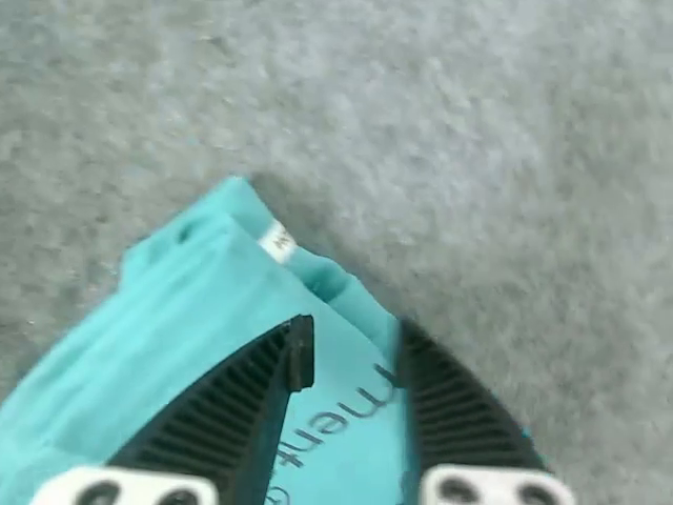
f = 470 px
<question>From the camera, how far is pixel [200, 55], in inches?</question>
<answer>6.3 inches</answer>
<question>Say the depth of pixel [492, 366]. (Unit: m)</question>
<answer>0.192 meters</answer>
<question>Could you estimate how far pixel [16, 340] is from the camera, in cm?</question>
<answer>16.7 centimeters</answer>
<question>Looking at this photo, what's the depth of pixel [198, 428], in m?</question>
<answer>0.088 meters</answer>
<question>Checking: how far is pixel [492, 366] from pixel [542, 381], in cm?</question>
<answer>2.3 centimeters</answer>
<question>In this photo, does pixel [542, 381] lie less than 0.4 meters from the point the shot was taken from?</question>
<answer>yes</answer>
